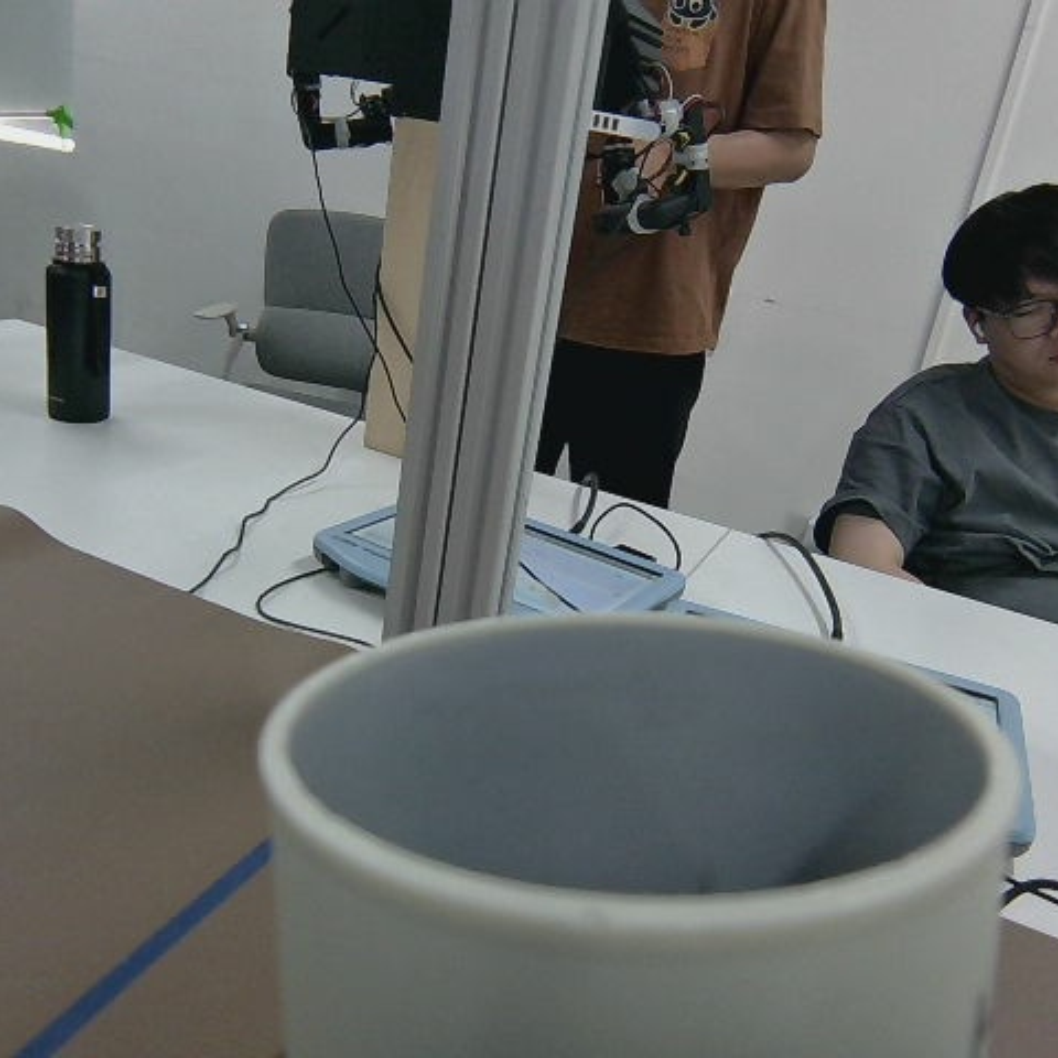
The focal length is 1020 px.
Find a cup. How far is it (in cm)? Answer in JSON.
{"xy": [635, 836], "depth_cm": 15.6}
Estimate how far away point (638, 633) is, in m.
0.153
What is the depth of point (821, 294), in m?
2.258
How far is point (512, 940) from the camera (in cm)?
8.8
